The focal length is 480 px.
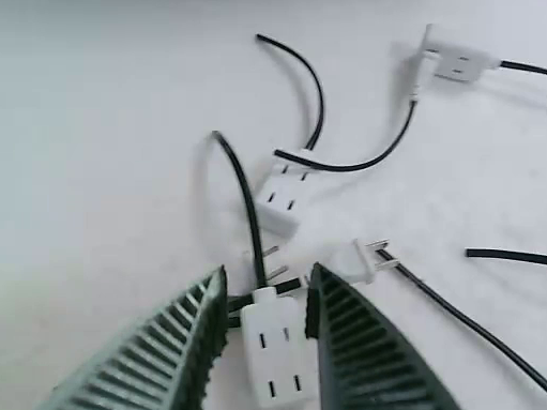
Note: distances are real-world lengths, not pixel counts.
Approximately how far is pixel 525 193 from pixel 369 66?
0.478 ft

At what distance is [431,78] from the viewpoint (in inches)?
14.63

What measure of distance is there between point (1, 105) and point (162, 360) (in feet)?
1.086

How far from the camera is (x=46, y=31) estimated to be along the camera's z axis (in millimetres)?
398

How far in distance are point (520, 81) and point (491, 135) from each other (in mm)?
63

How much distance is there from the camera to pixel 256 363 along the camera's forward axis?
0.251m

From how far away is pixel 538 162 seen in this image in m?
0.337

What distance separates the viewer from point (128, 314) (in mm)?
274

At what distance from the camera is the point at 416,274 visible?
0.964 ft

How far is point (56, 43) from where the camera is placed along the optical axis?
0.391 m

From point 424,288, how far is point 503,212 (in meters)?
0.079

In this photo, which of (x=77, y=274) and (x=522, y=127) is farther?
(x=522, y=127)

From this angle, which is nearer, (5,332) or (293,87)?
(5,332)

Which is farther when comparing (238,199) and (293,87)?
(293,87)

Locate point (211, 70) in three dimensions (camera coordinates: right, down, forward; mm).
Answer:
(-49, -106, 376)

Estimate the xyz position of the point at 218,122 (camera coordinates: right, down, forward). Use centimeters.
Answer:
(-4.0, -6.0, 34.7)

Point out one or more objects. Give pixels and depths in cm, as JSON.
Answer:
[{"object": "worktop", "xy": [74, 131], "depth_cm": 34.0}]

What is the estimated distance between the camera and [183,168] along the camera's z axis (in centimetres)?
32.5
